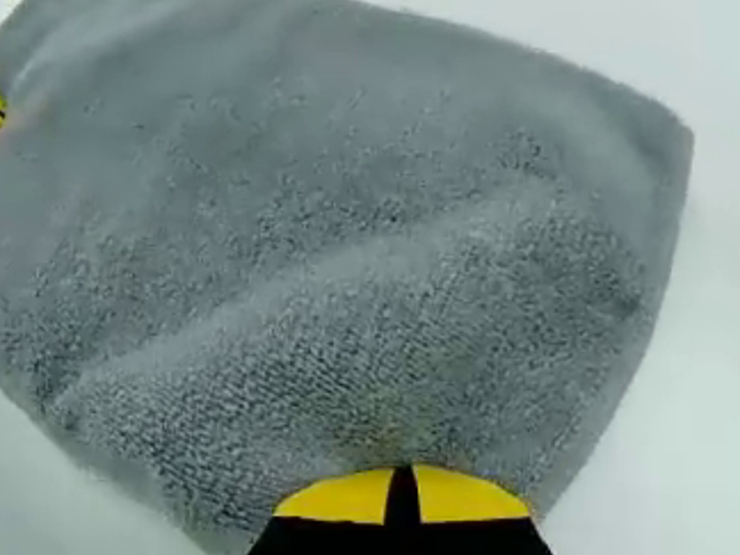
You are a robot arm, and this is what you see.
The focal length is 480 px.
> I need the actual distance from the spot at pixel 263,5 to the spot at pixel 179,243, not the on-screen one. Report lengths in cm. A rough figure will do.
12
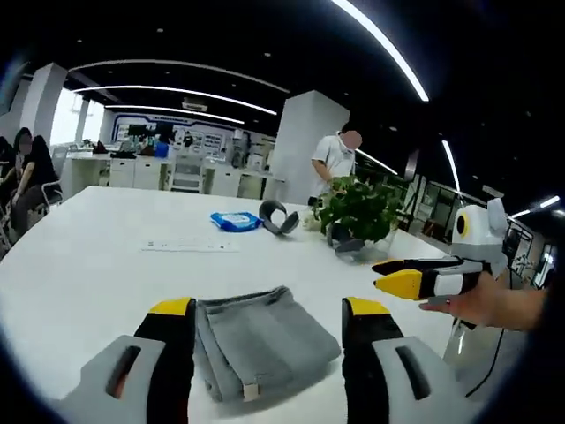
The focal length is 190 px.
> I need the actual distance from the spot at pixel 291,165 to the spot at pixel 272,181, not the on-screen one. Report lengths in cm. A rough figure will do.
54
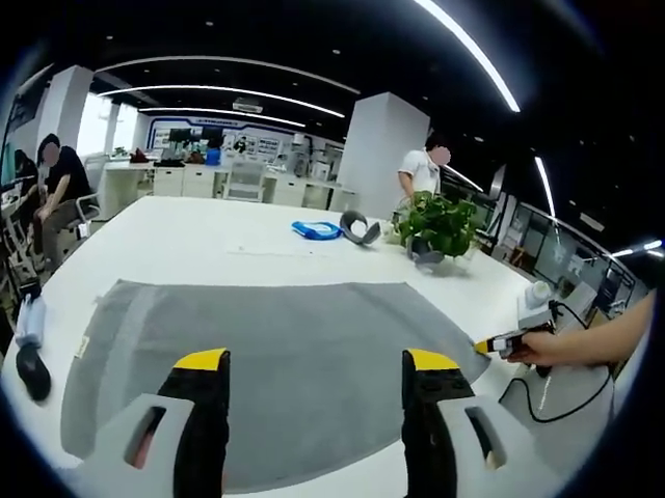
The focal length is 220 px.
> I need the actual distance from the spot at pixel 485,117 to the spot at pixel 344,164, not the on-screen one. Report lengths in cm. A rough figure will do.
295
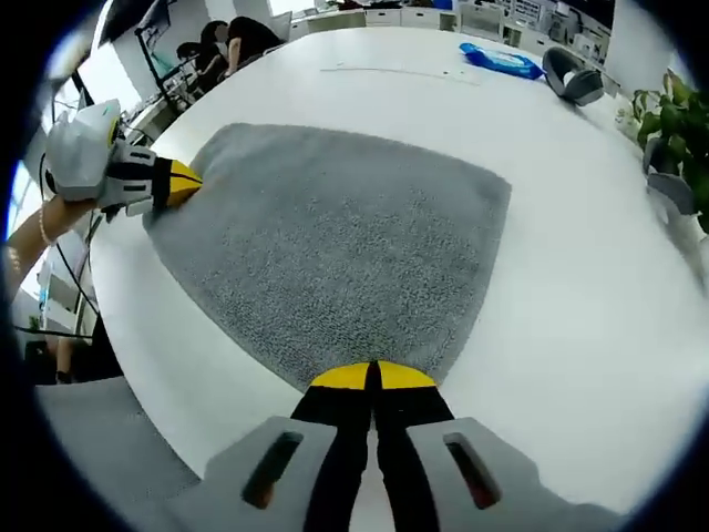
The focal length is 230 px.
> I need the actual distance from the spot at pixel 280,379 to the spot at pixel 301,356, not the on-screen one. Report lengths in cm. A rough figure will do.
3
